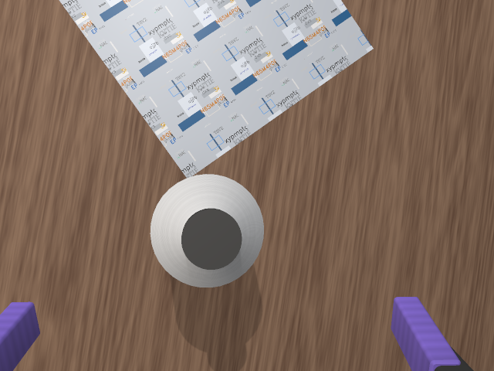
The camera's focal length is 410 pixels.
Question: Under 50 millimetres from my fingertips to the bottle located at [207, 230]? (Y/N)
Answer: N

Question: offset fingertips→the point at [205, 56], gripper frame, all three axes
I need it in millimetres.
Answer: left: 31 millimetres; up: 53 millimetres; forward: 297 millimetres

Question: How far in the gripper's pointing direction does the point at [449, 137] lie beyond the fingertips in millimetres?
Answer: 305 millimetres

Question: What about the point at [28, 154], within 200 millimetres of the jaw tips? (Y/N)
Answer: N

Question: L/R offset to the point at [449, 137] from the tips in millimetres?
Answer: right: 198 millimetres

